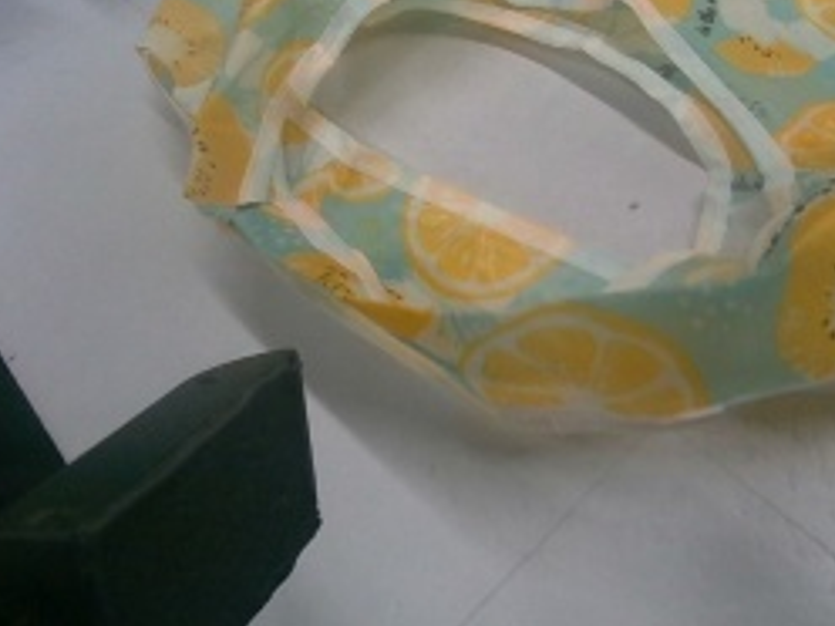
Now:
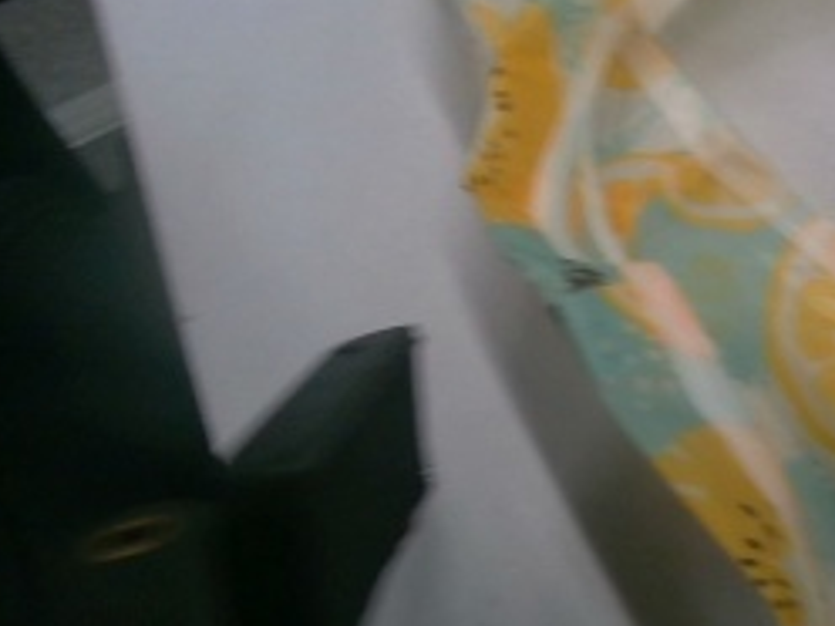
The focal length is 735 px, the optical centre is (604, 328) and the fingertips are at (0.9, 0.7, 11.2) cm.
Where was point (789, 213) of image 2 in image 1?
[404, 178]
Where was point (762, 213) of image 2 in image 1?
[389, 183]
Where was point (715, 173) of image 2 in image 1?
[355, 167]
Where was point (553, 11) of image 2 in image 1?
[228, 94]
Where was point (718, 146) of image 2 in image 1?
[353, 151]
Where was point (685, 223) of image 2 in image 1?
[347, 203]
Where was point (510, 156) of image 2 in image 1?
[214, 178]
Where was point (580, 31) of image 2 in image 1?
[254, 106]
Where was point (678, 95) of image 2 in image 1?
[328, 133]
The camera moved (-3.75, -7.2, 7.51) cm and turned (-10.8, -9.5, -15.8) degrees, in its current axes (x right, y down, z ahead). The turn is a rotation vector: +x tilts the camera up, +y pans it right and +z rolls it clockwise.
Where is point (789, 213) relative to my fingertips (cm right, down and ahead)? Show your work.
In image 1: (404, 178)
Lens distortion: small
Corrected for the turn = (404, 178) rotated by (10.8, 9.5, 15.8) degrees = (590, -1)
Shift in y = -1 - 213 = -214 px
Pixels from centre = -1 - 328 = -329 px
Depth = (focal length * move down - pixels from centre * move ahead) / shift = (735 * (-7.2) - (-329) * 7.51) / (-214) = (-5292 - (-2470.79)) / (-214) = -2821.21 / (-214) = 13.2 cm
Right of the camera = (x - centre x) * depth / focal length = (789 - 604) * 13.2 / 735 = 3.3 cm
Down from the camera = (y - centre y) * depth / focal length = (213 - 328) * 13.2 / 735 = -2.1 cm
Offset = (right, down, depth) - fingertips = (3.3, -2.1, 13.2) - (0.9, 0.7, 11.2) = (2.4, -2.8, 2.0) cm
Between the fingers? no
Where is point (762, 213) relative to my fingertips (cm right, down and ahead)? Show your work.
In image 1: (389, 183)
Lens distortion: small
Corrected for the turn = (389, 183) rotated by (10.8, 9.5, 15.8) degrees = (574, 1)
Shift in y = 1 - 213 = -212 px
Pixels from centre = 1 - 328 = -327 px
Depth = (focal length * move down - pixels from centre * move ahead) / shift = (735 * (-7.2) - (-327) * 7.51) / (-212) = (-5292 - (-2455.77)) / (-212) = -2836.23 / (-212) = 13.4 cm
Right of the camera = (x - centre x) * depth / focal length = (762 - 604) * 13.4 / 735 = 2.9 cm
Down from the camera = (y - centre y) * depth / focal length = (213 - 328) * 13.4 / 735 = -2.1 cm
Offset = (right, down, depth) - fingertips = (2.9, -2.1, 13.4) - (0.9, 0.7, 11.2) = (2.0, -2.8, 2.2) cm
Between the fingers? no
